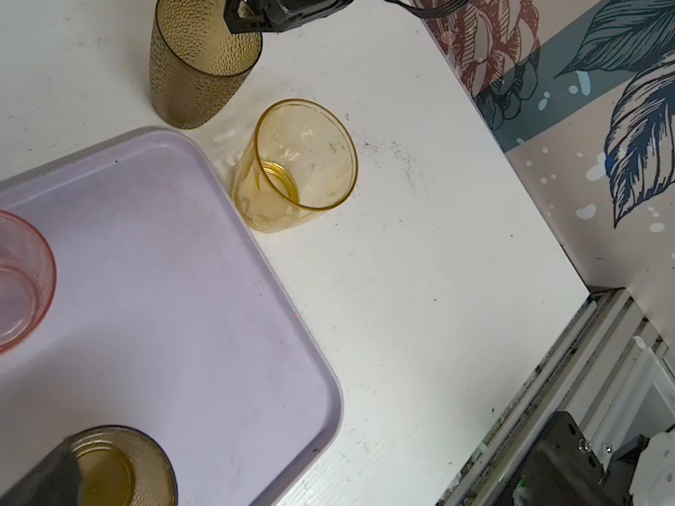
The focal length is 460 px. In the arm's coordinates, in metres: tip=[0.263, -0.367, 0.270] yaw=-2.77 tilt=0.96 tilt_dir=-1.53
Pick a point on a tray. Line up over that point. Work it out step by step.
Tray: at (170, 345)
Where the gripper would land: (151, 444)
Gap right in the image ≈ 0.018 m
Gap up in the image ≈ 0.058 m
Image right, in the arm's axes = (cos(yaw), sin(yaw)) = (cos(-2.77), sin(-2.77)) = (-0.932, -0.363)
Image up, in the arm's axes = (-sin(yaw), cos(yaw)) = (0.363, -0.932)
Move = gap right * image right + gap up * image up = 0.018 * (-0.932, -0.363) + 0.058 * (0.363, -0.932) = (0.004, -0.061) m
New position = tip + move = (0.263, -0.367) + (0.004, -0.061) = (0.267, -0.428) m
Length of the move = sqrt(0.004^2 + (-0.061)^2) = 0.061 m
Lined up to begin with (within 0.02 m)? 0.061 >= 0.02, so no
